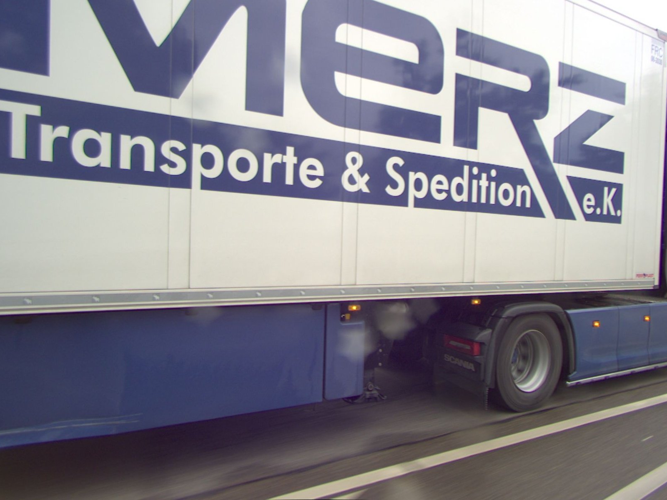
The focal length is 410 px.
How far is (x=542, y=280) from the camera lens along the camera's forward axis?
13.3ft

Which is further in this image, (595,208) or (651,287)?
(651,287)

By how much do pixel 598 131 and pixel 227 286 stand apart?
4115 millimetres

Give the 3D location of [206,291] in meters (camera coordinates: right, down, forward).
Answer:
(-0.80, 0.25, 2.55)

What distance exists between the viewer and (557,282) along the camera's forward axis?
13.6 ft

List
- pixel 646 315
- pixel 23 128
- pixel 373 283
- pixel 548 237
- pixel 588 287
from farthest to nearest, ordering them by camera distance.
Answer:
pixel 646 315 → pixel 588 287 → pixel 548 237 → pixel 373 283 → pixel 23 128

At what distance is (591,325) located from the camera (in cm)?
445

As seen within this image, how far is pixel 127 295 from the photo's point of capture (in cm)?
231

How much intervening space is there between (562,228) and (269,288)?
310 cm

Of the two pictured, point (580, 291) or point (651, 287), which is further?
point (651, 287)

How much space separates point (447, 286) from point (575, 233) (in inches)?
69.5

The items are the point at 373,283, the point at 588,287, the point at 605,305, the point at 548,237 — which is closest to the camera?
the point at 373,283

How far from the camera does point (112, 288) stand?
7.41 ft

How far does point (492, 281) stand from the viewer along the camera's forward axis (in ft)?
12.2

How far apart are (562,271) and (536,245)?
1.58ft

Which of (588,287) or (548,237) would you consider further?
(588,287)

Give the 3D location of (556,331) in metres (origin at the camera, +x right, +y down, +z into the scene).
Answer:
(2.28, 0.80, 4.25)

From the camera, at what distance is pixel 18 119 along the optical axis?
2105 millimetres

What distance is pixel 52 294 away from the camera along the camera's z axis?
83.4 inches

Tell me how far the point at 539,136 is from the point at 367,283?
7.52ft

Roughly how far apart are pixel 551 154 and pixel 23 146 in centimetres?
427

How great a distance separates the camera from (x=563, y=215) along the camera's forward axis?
13.7ft

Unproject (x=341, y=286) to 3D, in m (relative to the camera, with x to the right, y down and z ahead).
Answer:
(0.06, 0.26, 3.01)
